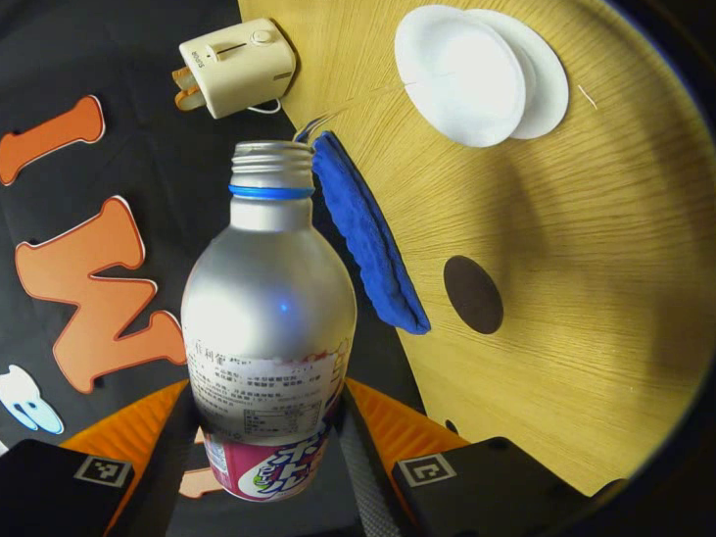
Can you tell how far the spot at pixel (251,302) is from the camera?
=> around 0.084 meters
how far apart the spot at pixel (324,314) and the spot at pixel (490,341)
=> around 0.299 meters
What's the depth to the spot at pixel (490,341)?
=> around 0.330 meters
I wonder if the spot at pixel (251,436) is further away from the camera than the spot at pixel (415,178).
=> no
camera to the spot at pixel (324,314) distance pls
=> around 0.093 meters
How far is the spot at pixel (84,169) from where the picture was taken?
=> around 0.397 meters
